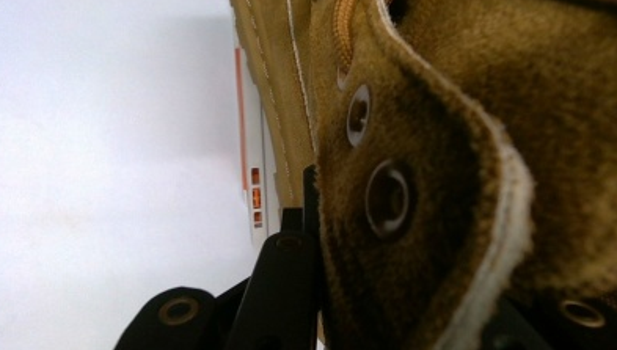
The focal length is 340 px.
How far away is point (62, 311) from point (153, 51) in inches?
11.06

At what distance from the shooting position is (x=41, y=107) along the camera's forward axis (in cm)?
32.7

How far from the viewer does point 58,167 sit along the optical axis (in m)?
0.335

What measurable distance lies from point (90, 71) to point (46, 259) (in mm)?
192

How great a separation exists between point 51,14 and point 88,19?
0.032 meters

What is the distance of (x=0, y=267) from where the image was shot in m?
0.333

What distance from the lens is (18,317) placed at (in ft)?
1.118

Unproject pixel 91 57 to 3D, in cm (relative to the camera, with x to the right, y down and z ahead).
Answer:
(-21.0, -11.4, 33.1)

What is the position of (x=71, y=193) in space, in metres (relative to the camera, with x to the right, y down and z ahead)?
(-0.236, 0.019, 0.339)

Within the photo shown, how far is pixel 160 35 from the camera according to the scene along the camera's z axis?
13.44 inches

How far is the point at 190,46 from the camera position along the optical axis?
34.8 cm

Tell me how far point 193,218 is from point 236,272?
0.251ft

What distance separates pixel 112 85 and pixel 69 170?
0.307ft

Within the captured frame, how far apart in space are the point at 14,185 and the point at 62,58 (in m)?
0.130

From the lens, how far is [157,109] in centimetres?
34.8

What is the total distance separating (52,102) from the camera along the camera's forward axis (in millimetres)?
328

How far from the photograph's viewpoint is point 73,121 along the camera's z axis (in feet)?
1.093

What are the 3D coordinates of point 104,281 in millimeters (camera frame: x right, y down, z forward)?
(-212, 111, 354)
